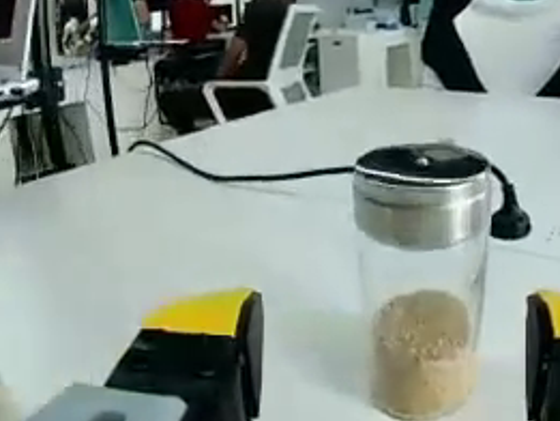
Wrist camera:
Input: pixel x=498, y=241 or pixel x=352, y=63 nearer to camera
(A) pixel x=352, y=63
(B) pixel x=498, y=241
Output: (B)
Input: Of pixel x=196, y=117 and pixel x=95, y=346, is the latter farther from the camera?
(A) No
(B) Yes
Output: (A)
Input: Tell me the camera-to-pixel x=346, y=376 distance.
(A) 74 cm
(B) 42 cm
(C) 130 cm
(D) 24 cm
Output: (D)
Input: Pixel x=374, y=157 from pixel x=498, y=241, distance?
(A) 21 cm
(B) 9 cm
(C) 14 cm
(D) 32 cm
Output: (A)
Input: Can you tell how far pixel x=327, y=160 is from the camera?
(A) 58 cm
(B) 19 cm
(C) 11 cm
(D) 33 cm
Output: (A)
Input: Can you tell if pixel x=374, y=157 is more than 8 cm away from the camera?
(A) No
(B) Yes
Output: (B)
